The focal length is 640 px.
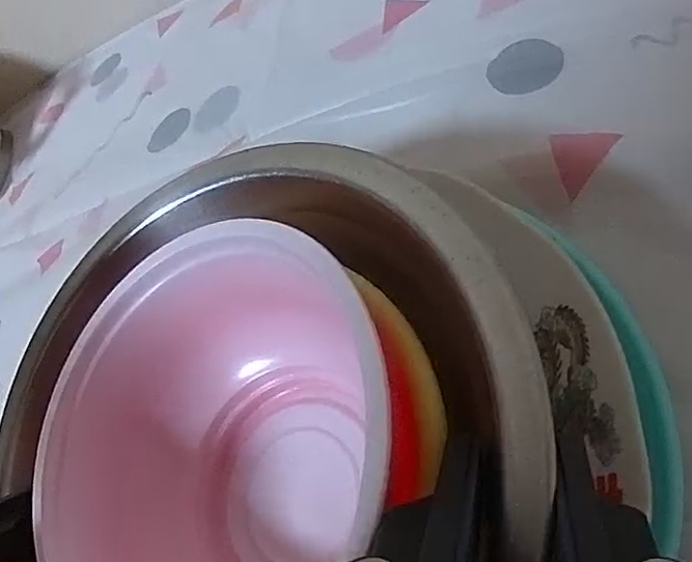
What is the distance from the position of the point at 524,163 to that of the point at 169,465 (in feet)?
0.49

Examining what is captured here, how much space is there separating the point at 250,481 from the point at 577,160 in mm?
145

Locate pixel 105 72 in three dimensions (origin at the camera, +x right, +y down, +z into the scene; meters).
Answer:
(-0.189, -0.152, 0.441)

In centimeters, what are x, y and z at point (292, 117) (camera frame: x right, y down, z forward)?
(-2.7, -7.4, 28.9)

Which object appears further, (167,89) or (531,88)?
(167,89)

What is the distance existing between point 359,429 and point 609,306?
7.2 centimetres

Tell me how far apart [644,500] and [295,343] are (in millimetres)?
96

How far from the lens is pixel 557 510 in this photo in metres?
0.09

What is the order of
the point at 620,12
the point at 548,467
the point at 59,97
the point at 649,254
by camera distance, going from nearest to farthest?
the point at 548,467, the point at 649,254, the point at 620,12, the point at 59,97

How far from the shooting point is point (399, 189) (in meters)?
0.14

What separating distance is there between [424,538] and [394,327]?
1.89 inches

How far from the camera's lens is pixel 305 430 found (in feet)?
0.57

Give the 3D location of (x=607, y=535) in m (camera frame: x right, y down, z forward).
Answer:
(0.036, 0.038, 0.082)

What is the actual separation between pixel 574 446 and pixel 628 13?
19.1 cm

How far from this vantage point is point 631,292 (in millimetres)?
171

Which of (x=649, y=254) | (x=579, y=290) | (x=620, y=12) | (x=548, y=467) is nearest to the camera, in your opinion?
(x=548, y=467)

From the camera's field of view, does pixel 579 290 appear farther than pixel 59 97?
No

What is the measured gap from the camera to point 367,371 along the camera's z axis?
11.7 centimetres

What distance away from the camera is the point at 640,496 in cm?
11.5

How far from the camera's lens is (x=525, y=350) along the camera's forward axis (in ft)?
0.36

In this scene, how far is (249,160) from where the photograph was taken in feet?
0.57

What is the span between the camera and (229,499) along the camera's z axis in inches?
6.99

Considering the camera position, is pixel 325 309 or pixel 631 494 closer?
pixel 631 494
